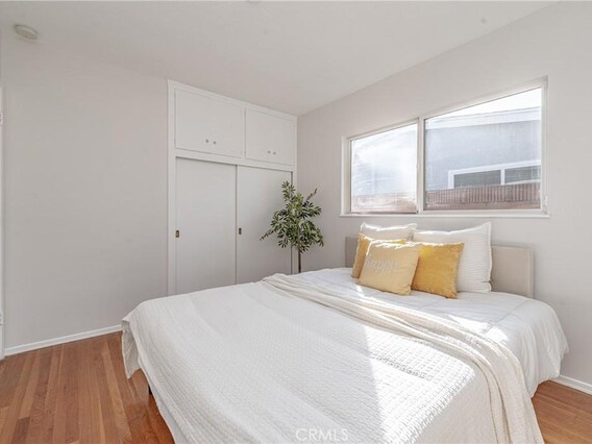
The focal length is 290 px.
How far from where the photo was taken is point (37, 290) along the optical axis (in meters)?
2.40

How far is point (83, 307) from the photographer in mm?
2620

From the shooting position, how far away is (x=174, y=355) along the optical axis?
1133 mm

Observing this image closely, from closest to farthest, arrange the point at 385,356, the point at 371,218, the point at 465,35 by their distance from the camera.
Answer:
the point at 385,356 → the point at 465,35 → the point at 371,218

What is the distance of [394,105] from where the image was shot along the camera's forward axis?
9.73ft

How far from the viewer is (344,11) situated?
6.85 ft

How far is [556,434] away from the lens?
1511 mm

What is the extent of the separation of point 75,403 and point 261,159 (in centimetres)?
297

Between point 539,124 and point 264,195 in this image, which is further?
point 264,195

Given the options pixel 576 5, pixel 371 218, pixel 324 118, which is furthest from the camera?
pixel 324 118

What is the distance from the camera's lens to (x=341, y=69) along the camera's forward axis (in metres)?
2.86

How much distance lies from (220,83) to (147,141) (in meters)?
0.99

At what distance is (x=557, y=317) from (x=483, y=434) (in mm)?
1416

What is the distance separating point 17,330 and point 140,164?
5.69 feet

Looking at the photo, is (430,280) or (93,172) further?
(93,172)

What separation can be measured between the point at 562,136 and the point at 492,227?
0.74m

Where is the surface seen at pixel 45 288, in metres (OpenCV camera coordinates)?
(-2.15, 0.57, 2.44)

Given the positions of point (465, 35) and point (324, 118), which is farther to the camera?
point (324, 118)

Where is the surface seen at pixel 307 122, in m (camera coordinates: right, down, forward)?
(0.16, -1.38, 4.00)

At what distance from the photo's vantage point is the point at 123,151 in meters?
2.80

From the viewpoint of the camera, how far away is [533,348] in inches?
58.2

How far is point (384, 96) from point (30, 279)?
3.69 metres

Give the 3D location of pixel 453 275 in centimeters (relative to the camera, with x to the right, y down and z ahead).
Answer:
(106, 36, 197)
